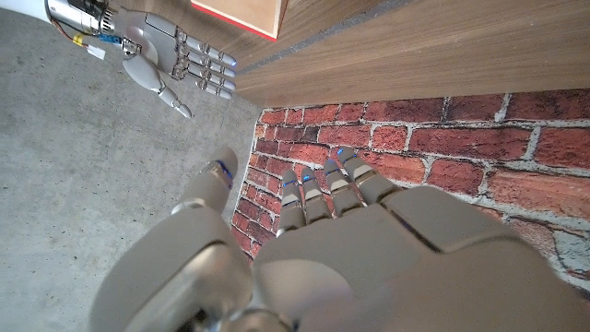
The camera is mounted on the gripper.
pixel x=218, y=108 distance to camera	94.3 centimeters
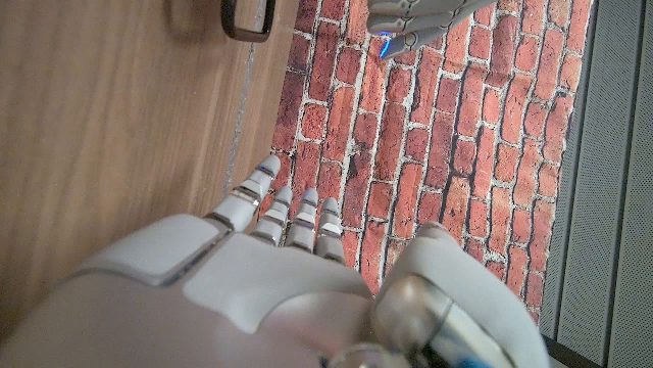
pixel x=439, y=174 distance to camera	61.6 centimeters
